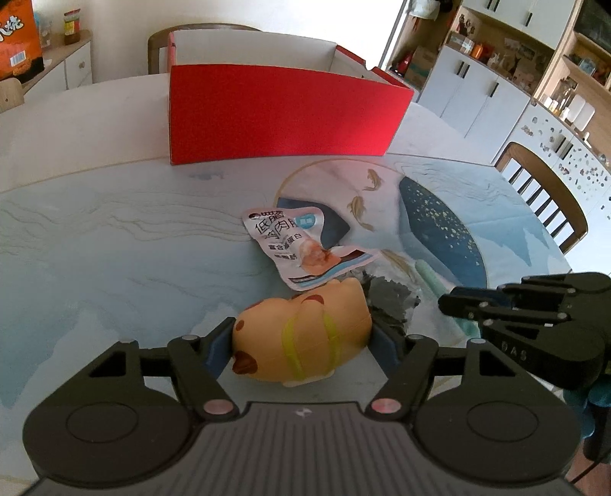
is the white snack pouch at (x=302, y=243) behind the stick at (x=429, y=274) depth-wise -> No
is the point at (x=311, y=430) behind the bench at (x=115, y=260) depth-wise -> No
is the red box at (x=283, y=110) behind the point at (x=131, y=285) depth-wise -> Yes
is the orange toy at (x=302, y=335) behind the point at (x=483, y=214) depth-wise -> No
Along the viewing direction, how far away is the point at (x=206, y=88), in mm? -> ~209 mm
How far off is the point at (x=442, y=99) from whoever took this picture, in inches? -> ~80.9 in
